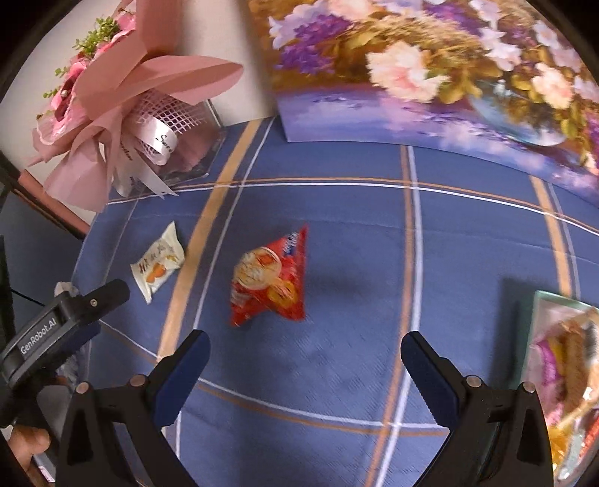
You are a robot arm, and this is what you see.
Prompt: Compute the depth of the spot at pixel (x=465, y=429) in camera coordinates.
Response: 42 millimetres from the camera.

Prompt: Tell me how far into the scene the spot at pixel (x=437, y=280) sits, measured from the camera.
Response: 174 millimetres from the camera.

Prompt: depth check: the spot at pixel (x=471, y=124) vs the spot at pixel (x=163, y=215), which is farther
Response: That's the spot at pixel (x=163, y=215).

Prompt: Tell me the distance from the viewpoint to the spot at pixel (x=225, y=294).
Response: 214 millimetres or so.

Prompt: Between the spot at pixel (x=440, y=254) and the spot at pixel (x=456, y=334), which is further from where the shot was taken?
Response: That would be the spot at pixel (x=440, y=254).

